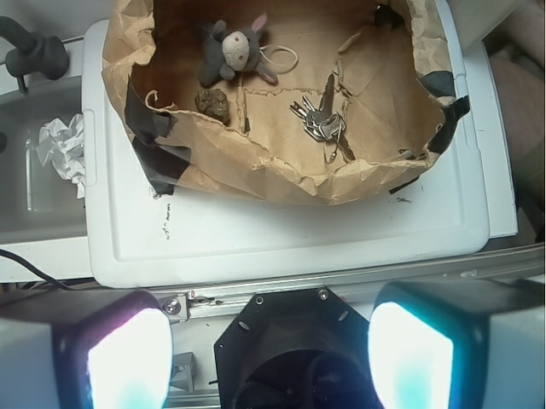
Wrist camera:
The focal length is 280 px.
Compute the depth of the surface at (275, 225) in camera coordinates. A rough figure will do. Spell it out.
twenty-eight centimetres

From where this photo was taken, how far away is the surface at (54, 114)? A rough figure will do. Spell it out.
thirty-two centimetres

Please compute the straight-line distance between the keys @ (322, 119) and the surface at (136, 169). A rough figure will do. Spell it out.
twenty centimetres

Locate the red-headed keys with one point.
red-headed keys not found

